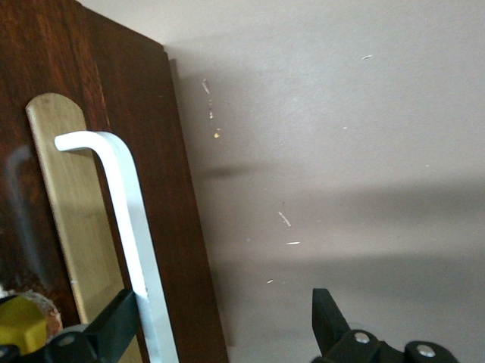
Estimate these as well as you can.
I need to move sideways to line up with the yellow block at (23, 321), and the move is 3.6 in left.
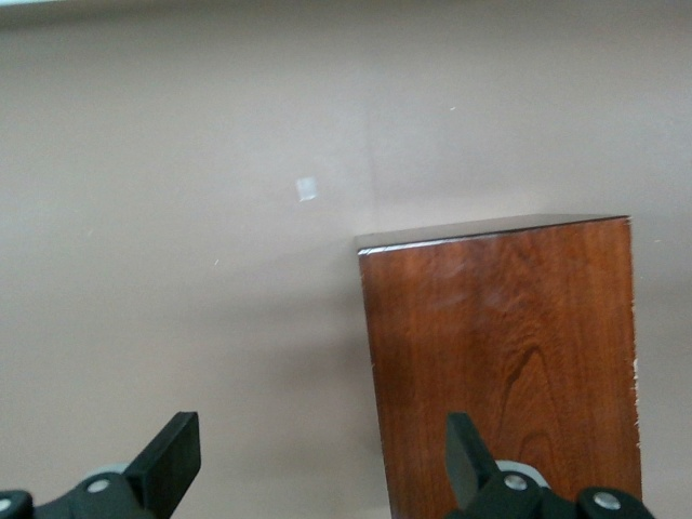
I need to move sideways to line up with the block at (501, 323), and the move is 6.0 in right.
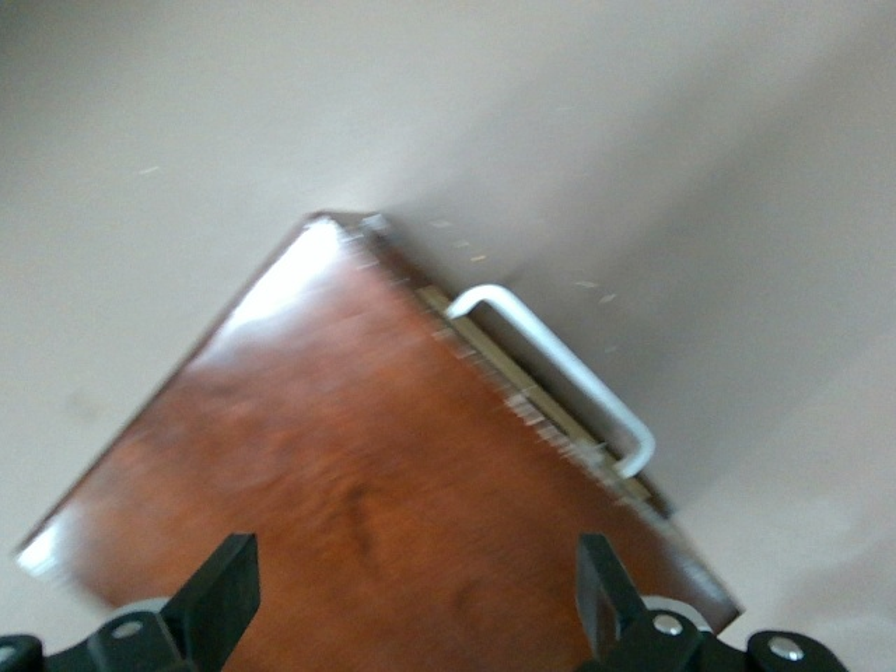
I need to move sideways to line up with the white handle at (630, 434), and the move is 7.2 in right.
